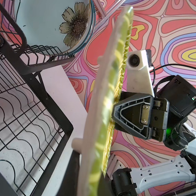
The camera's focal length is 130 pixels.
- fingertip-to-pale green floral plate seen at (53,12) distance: 32.2 centimetres.
